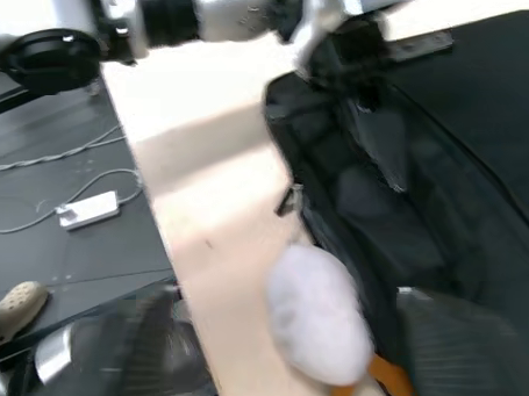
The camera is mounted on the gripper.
Taking min over x of the image's centre point and the black fabric seen at (497,242), which would be picked, the object or the centre?
A. the object
B. the centre
Answer: B. the centre
If you had to point to where the black fabric seen at (497,242) is, would you point right or left of centre?
A. right
B. left
Answer: A. right
